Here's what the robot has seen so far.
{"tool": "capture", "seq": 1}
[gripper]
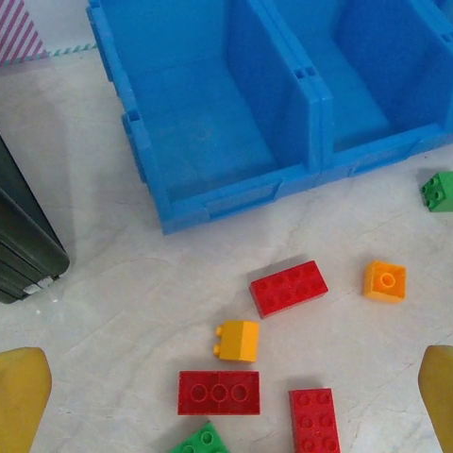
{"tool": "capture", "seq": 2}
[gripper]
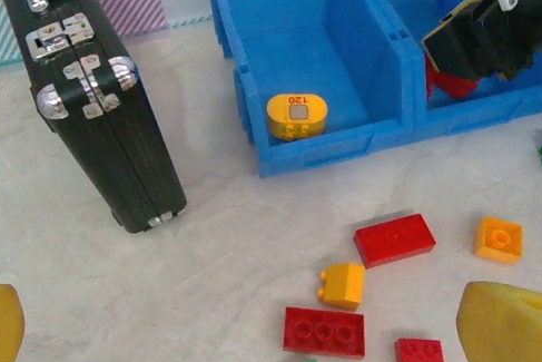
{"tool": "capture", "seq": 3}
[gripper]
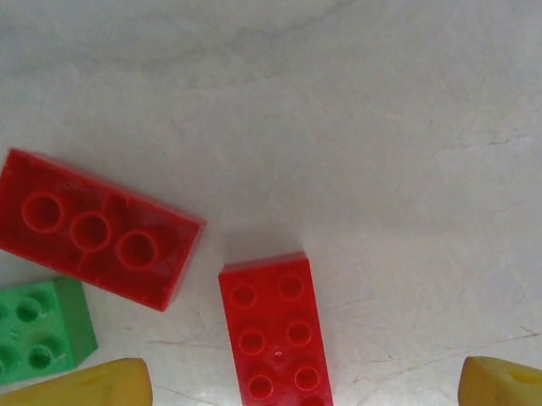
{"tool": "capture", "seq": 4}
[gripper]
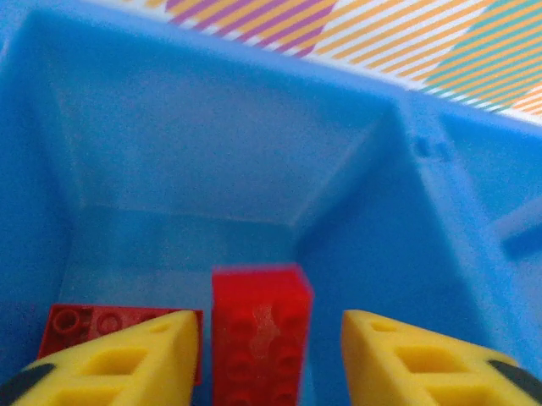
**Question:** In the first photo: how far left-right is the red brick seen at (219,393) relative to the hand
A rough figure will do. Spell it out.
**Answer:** Left by one centimetre.

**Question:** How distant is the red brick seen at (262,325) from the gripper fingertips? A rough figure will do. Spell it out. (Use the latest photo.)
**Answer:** One centimetre.

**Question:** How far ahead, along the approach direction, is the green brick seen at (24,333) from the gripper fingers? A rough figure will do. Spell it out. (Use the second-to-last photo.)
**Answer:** Four centimetres.

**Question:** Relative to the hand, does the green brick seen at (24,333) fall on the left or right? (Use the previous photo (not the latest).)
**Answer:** Left.

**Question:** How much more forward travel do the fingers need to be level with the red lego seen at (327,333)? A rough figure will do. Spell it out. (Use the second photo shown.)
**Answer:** Eighteen centimetres.

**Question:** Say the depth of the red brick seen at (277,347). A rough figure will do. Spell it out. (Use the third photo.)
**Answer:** Fifteen centimetres.

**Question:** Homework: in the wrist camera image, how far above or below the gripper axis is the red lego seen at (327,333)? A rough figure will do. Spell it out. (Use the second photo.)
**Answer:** Down by twenty-two centimetres.

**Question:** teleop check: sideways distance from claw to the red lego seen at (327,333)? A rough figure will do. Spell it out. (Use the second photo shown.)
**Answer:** Right by seven centimetres.

